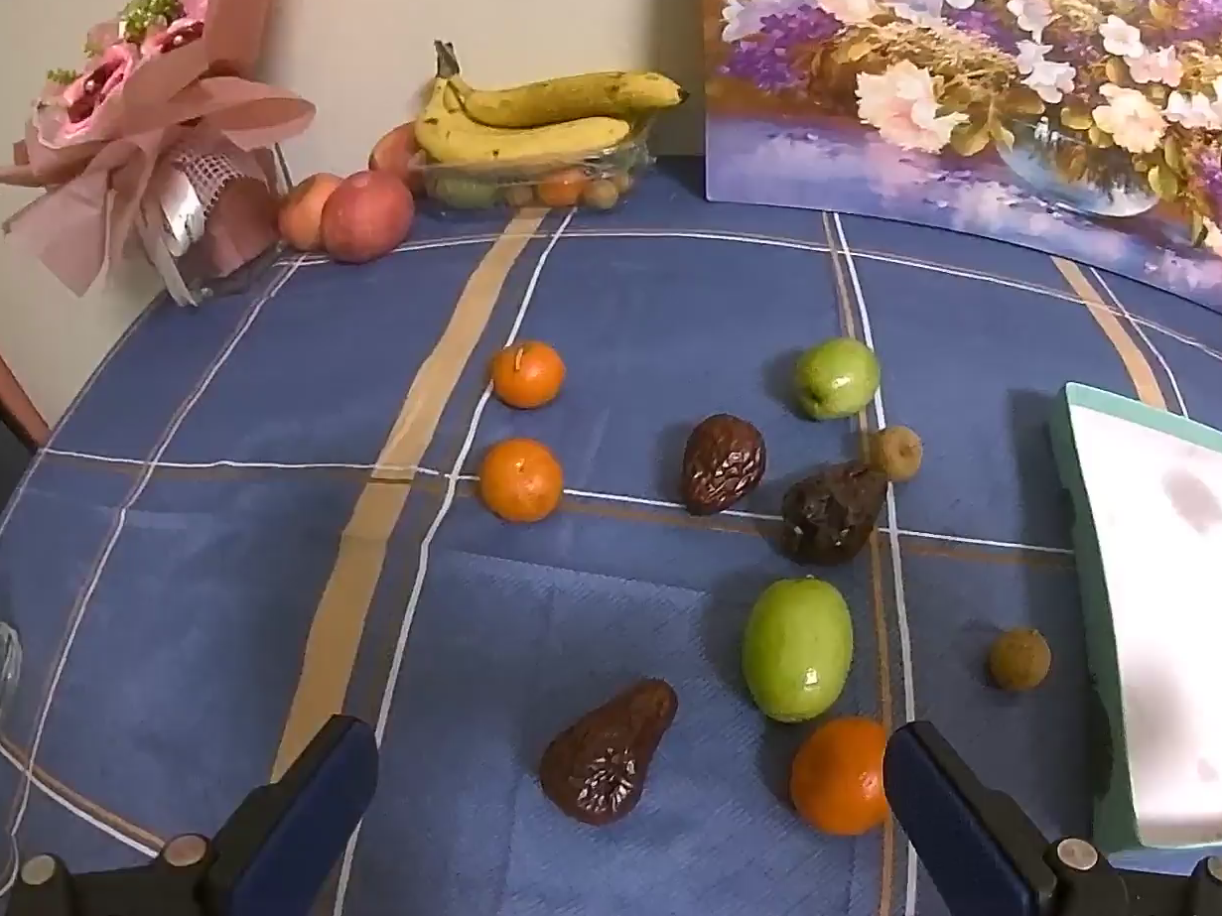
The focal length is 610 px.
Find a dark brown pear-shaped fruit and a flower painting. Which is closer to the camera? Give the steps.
Dark brown pear-shaped fruit: at (596, 763), depth ≈ 17.9 cm
Flower painting: at (988, 91), depth ≈ 29.4 cm
Comparison: 17.9 < 29.4
Closer: dark brown pear-shaped fruit
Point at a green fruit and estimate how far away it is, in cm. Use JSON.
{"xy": [800, 624], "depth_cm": 19.1}
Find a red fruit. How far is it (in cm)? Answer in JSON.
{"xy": [369, 212], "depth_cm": 37.5}
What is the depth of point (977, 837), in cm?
6.8
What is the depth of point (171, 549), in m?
0.27
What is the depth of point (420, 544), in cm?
25.8
